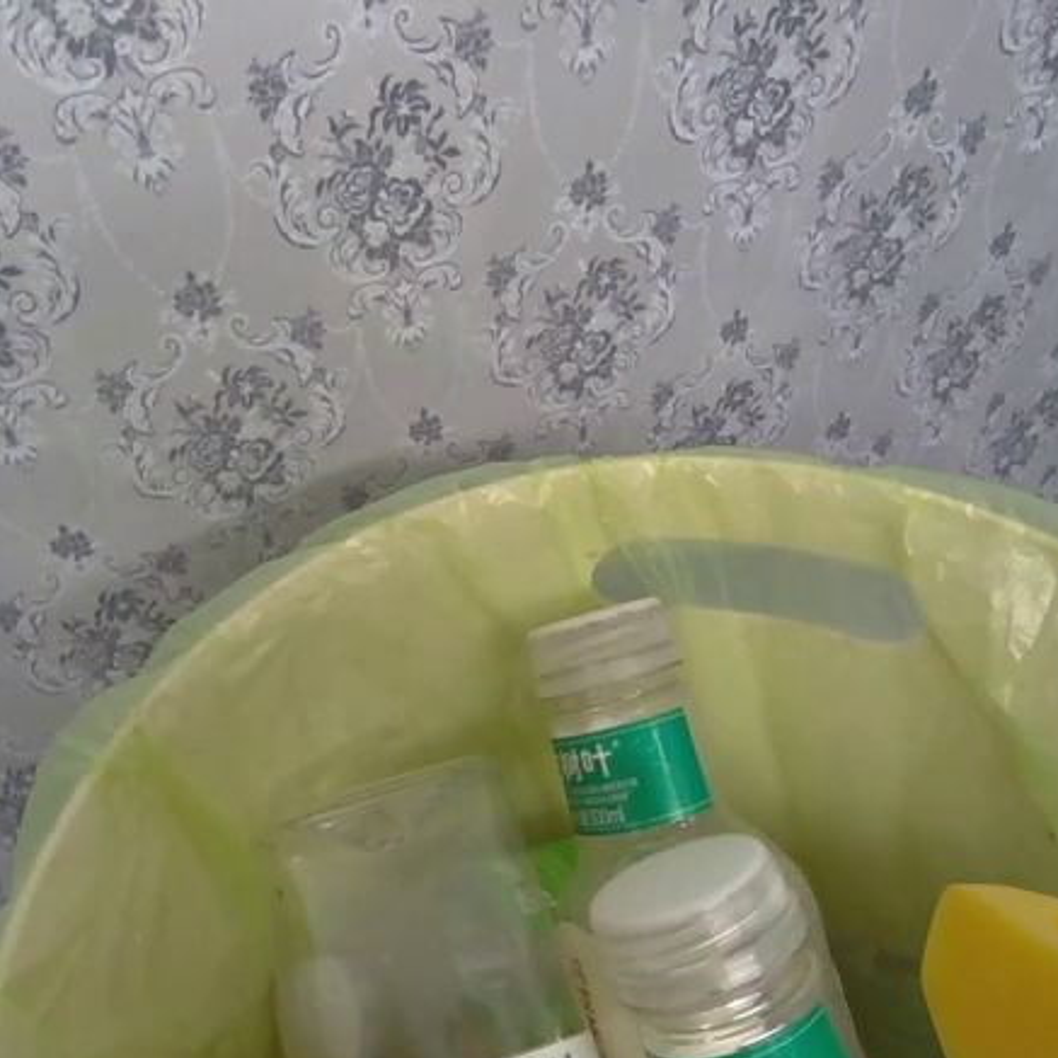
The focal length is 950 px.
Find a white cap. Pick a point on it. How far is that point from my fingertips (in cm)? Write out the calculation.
Where the fingertips would meet: pixel (448, 939), depth ≈ 9.3 cm
White cap: pixel (613, 642), depth ≈ 25.2 cm
Forward = object depth − fingertip depth = 25.2 − 9.3 = 15.9 cm
Right of the fingertips ≈ 4.6 cm
Down from the fingertips ≈ -1.9 cm
Distance = √(forward² + right² + down²) = √(15.9² + 4.6² + (-1.9)²) = 16.7 cm
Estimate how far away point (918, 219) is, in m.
0.327
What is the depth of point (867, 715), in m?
0.277
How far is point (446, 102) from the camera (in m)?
0.242
